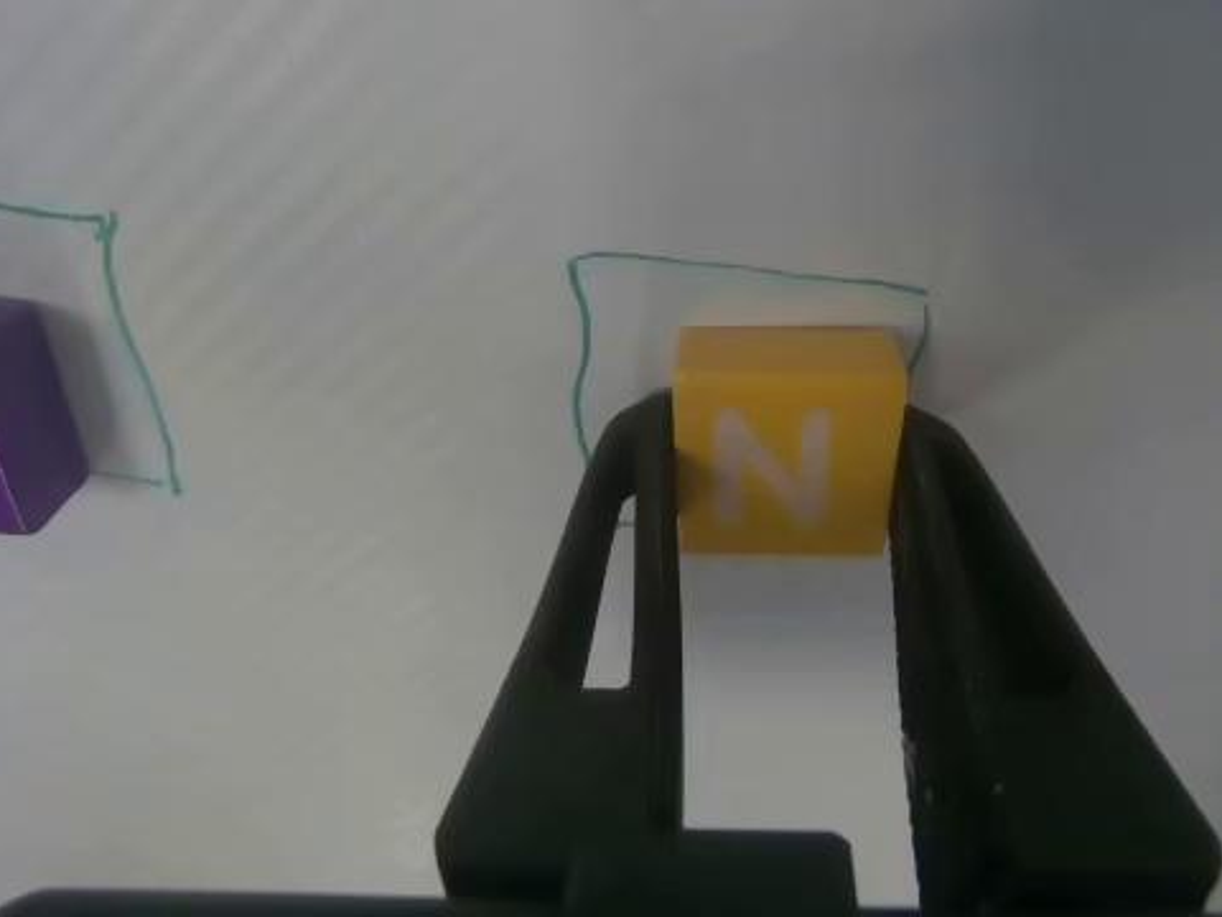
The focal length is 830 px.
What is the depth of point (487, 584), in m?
0.14
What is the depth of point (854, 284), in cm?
11.3
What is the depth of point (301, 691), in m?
0.15
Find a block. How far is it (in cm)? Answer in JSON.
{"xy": [790, 393], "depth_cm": 10.6}
